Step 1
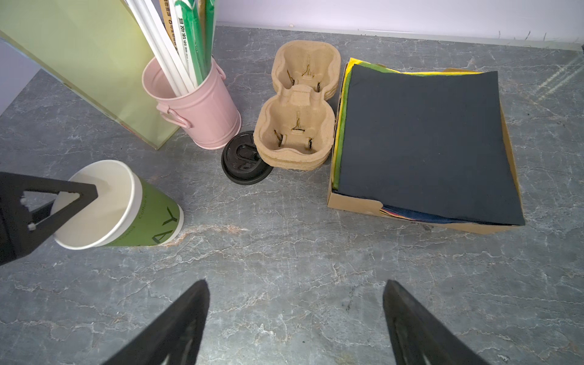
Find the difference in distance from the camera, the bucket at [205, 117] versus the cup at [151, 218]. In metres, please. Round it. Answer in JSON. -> {"estimate_m": 0.05}
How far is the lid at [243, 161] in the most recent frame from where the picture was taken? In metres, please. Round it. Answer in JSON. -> {"estimate_m": 0.32}
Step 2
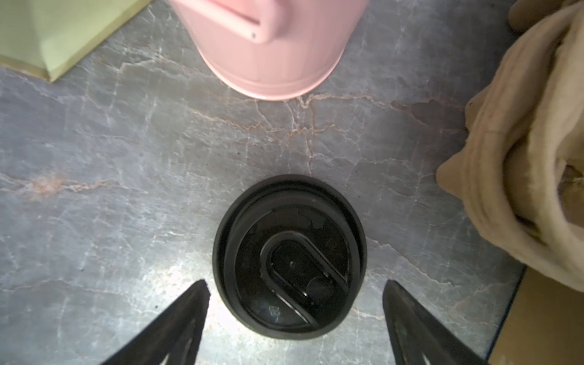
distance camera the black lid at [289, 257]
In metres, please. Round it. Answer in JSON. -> {"estimate_m": 0.11}
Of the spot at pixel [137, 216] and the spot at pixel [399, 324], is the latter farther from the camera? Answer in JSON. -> {"estimate": false}
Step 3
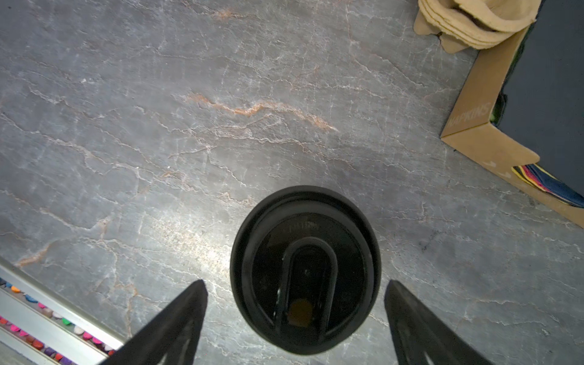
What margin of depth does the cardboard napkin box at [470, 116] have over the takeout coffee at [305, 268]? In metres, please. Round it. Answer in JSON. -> {"estimate_m": 0.10}
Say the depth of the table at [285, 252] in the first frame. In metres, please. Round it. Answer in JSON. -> {"estimate_m": 0.28}
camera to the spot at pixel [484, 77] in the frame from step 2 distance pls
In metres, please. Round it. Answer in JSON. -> {"estimate_m": 0.13}
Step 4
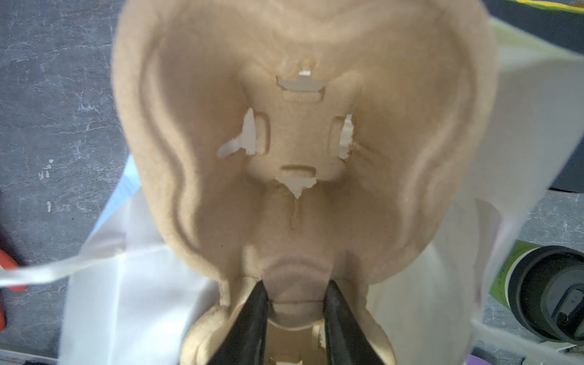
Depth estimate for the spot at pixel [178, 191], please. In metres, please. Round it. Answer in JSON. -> {"estimate_m": 0.07}
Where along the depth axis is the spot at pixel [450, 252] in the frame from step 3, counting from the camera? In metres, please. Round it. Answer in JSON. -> {"estimate_m": 0.24}
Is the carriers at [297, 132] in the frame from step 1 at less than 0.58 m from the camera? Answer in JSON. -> {"estimate": true}
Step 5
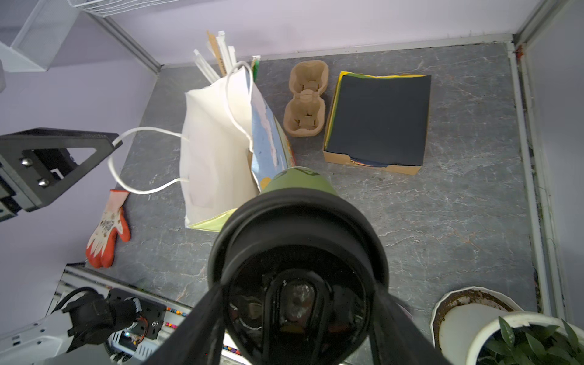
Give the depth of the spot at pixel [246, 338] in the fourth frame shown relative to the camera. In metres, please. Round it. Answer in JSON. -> {"estimate_m": 0.07}
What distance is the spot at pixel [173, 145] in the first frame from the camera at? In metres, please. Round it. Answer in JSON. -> {"estimate_m": 0.36}
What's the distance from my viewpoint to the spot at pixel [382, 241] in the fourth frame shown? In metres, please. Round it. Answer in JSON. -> {"estimate_m": 0.09}
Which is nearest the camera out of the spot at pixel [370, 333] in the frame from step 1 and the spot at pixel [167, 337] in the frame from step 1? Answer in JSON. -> {"estimate": "spot at pixel [167, 337] in the frame from step 1"}
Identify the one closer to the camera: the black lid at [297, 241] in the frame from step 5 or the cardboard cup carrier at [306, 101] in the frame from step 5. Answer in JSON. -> {"estimate": "black lid"}
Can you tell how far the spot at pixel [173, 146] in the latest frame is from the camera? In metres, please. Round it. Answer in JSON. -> {"estimate_m": 0.68}
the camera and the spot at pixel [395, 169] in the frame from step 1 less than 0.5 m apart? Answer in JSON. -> {"estimate": true}
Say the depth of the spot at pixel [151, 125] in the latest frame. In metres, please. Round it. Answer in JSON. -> {"estimate_m": 0.74}
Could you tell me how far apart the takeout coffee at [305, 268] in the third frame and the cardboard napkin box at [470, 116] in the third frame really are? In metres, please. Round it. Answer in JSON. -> {"estimate_m": 0.22}
